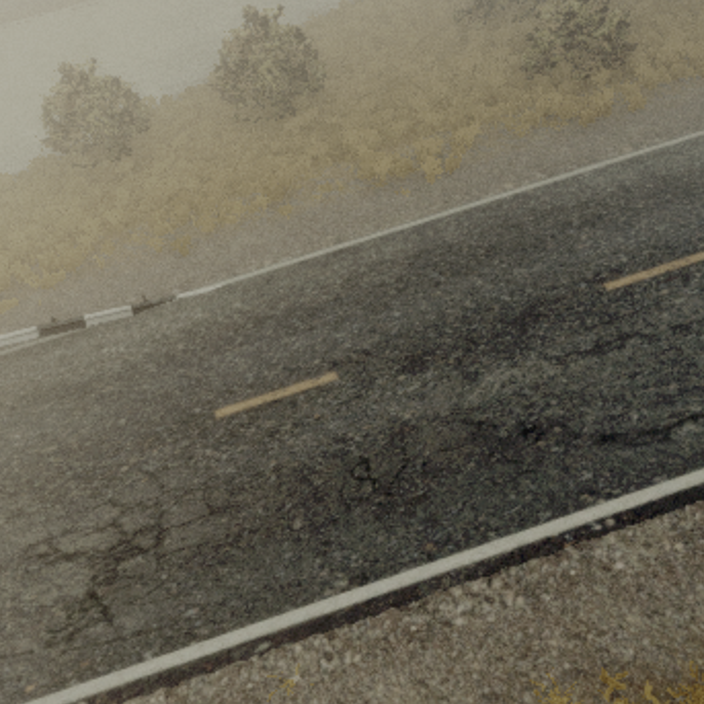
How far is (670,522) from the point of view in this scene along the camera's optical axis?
996 centimetres

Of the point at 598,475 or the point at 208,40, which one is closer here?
the point at 598,475

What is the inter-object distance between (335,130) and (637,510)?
12.4m

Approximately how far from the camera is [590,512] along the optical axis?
998 cm

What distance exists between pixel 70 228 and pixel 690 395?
46.9ft

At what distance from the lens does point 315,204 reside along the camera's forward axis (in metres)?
16.1

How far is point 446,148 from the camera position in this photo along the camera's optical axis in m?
17.2

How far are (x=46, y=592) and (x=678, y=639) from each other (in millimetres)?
8299

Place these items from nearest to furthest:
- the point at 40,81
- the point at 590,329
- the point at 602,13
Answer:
the point at 590,329 → the point at 602,13 → the point at 40,81

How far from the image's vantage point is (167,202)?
17.1m

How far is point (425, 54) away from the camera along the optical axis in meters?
21.4

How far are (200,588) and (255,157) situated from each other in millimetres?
11993

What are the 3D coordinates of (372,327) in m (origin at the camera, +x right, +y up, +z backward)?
(0.32, 0.52, -12.60)

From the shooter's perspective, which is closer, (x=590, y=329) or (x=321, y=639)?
(x=321, y=639)

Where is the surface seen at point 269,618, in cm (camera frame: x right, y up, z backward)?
(-117, -351, -924)

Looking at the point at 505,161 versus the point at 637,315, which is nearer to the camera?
the point at 637,315

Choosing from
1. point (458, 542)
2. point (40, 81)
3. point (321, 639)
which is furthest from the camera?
point (40, 81)

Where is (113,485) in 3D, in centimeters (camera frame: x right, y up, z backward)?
(-395, -217, -1067)

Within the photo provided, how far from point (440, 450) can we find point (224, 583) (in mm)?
3774

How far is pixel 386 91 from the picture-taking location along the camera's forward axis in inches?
799

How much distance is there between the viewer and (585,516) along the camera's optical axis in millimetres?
9956

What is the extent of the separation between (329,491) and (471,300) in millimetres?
4721

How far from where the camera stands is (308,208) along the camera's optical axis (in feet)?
52.6
